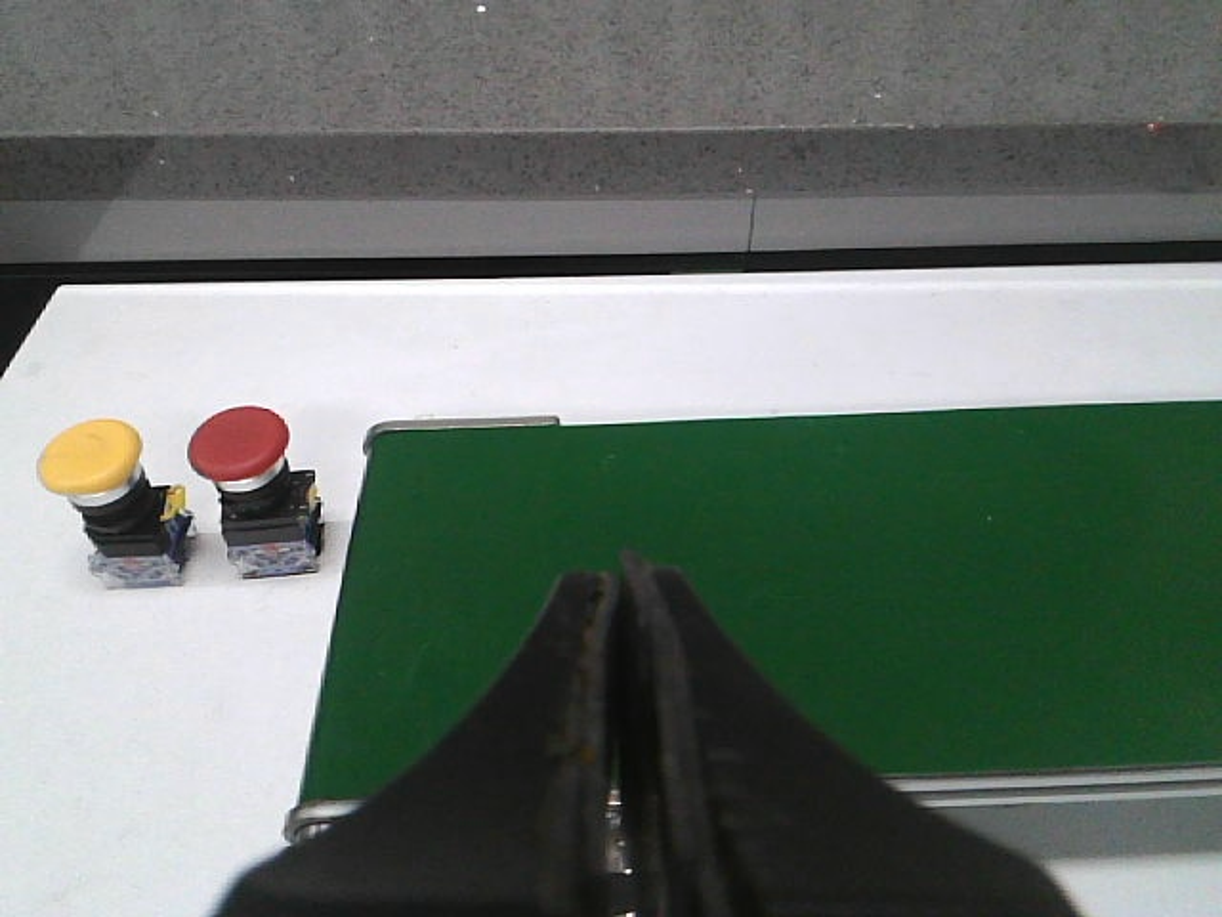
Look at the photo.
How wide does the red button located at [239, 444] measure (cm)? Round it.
4 cm

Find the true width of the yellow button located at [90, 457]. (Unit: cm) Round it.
4 cm

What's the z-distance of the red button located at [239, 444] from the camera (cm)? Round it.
37 cm

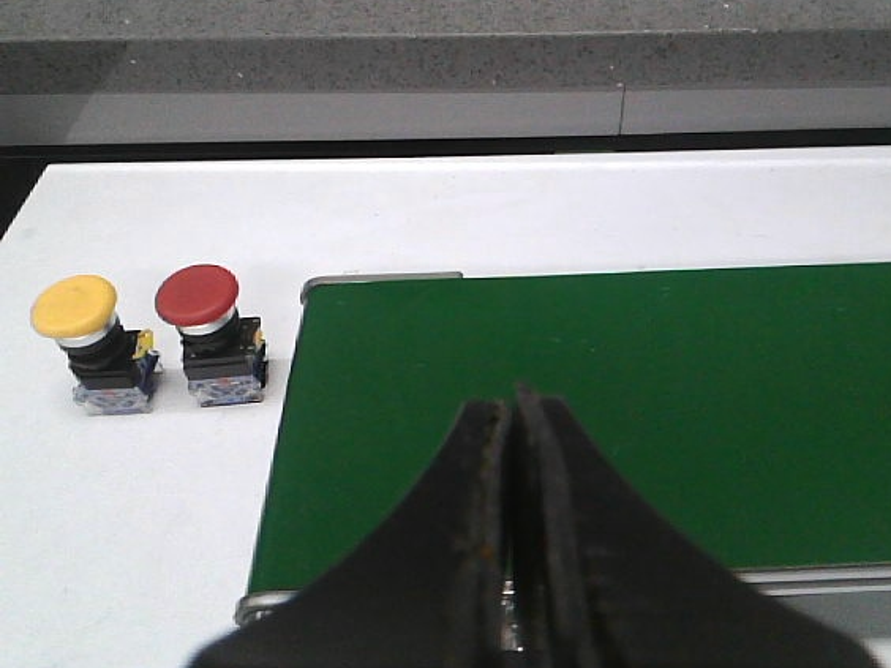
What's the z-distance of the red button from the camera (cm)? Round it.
37 cm

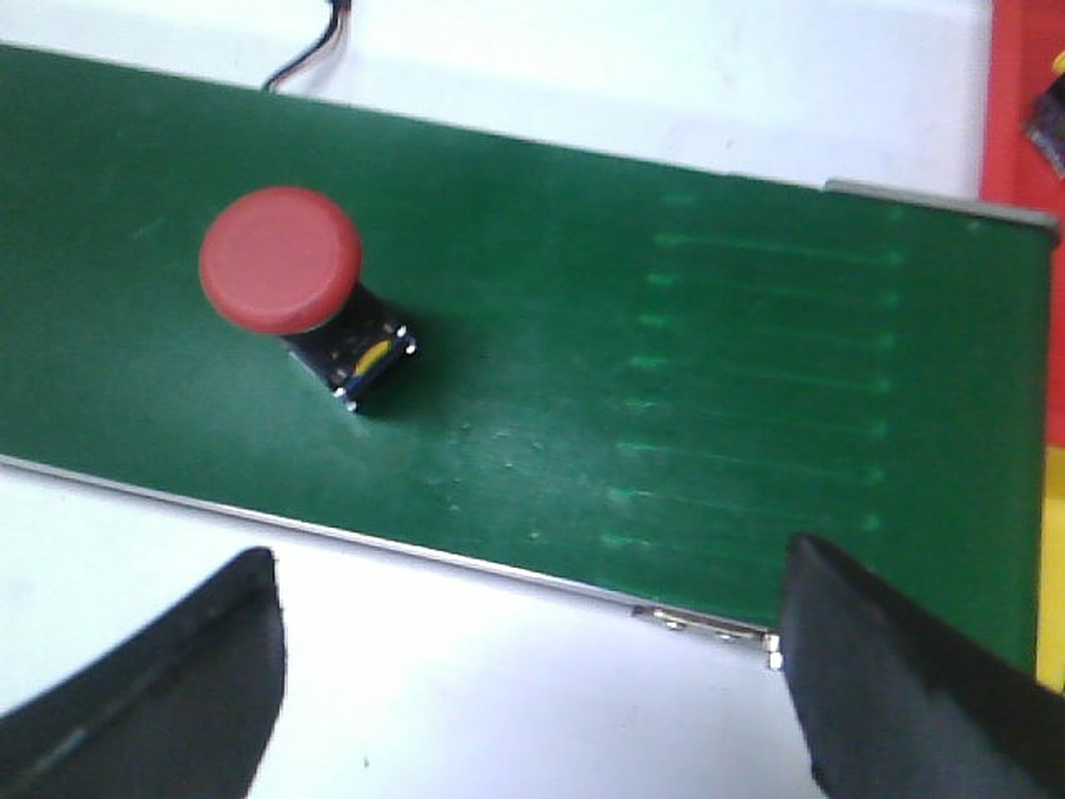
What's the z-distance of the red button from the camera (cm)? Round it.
20 cm

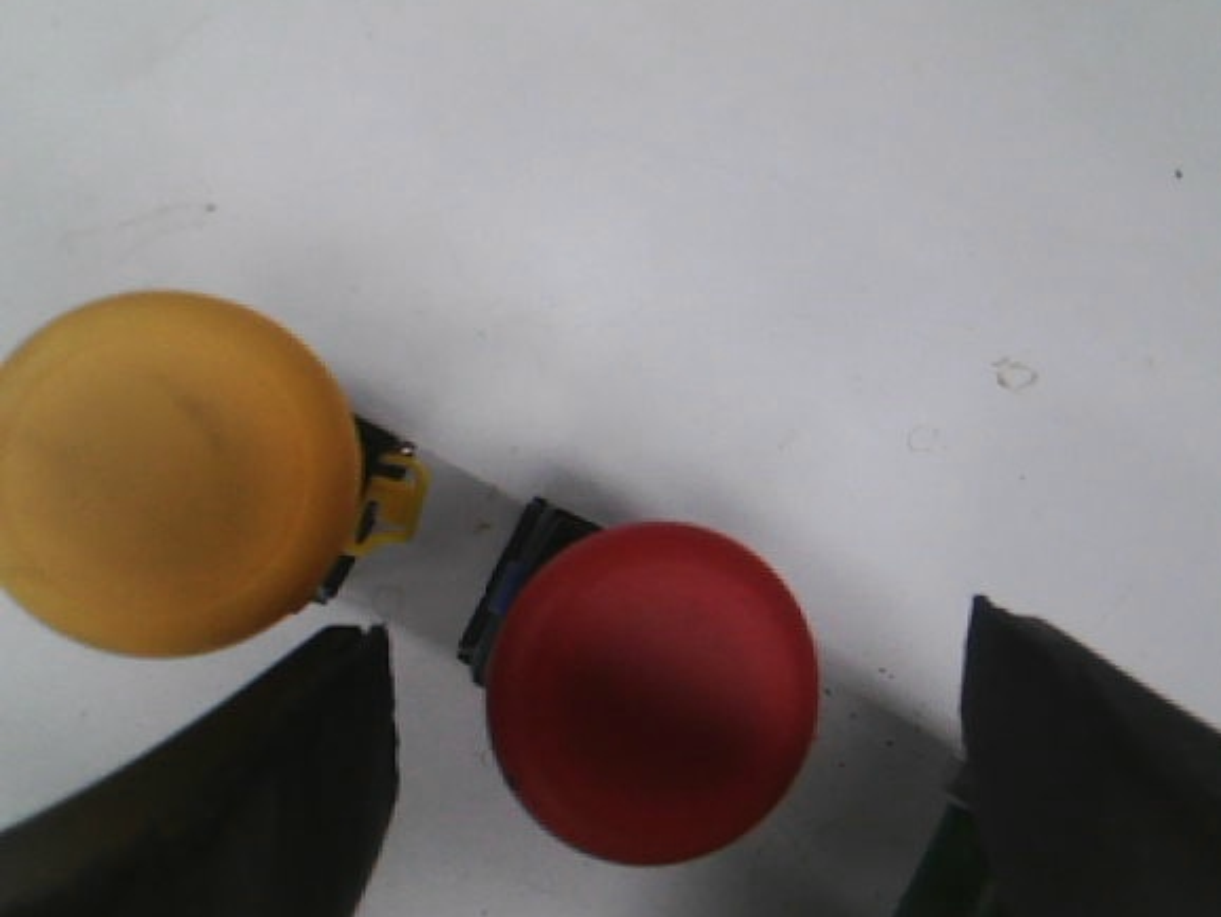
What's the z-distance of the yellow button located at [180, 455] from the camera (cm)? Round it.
11 cm

